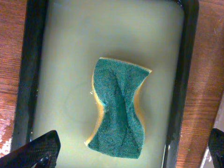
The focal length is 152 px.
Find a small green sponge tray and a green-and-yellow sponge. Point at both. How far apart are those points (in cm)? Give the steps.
Small green sponge tray: at (60, 55), depth ≈ 19.9 cm
Green-and-yellow sponge: at (118, 107), depth ≈ 17.9 cm
Difference across the image ≈ 10.3 cm
Depth difference = 19.9 - 17.9 = 2.0 cm
Straight-line distance = √(difference across the image² + depth difference²) = √(10.3² + 2.0²) = 10.5 cm
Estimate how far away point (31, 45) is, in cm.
19.2
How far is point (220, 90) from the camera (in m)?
0.22
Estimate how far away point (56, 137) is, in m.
0.09
